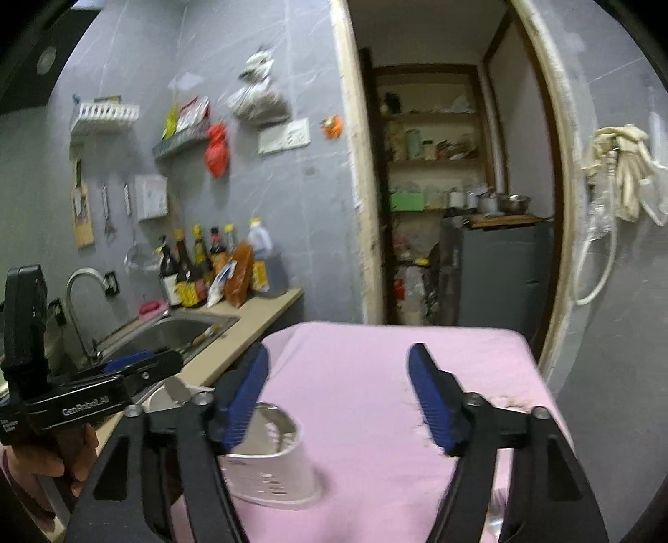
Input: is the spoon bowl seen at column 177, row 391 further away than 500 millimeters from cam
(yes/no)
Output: no
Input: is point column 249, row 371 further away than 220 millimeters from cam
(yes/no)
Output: no
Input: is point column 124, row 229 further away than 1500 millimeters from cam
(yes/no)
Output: no
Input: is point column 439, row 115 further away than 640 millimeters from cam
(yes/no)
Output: yes
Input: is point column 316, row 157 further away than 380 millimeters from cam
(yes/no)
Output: yes
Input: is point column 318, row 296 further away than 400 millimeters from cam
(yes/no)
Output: yes
